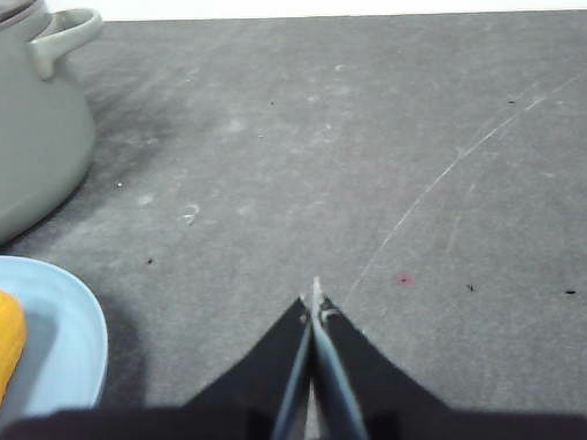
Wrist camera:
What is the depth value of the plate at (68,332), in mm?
281 millimetres
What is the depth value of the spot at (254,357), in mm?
95 millimetres
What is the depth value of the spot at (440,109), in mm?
465 millimetres
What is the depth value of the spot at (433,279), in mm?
295 millimetres
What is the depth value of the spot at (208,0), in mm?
744 millimetres
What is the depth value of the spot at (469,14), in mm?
686 millimetres
